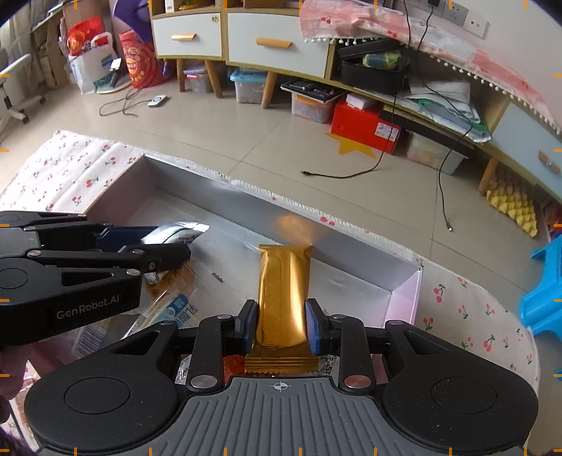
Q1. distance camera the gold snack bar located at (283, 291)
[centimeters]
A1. 14.6cm

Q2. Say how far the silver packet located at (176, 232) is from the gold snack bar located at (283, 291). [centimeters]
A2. 9.0cm

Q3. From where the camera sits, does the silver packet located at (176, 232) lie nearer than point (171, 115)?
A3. Yes

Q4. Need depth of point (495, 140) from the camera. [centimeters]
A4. 55.4cm

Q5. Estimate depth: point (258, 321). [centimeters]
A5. 13.0cm

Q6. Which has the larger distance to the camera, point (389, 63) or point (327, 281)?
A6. Point (389, 63)

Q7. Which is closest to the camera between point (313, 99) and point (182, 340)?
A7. Point (182, 340)

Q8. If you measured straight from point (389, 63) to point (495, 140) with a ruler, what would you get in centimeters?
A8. 39.8cm

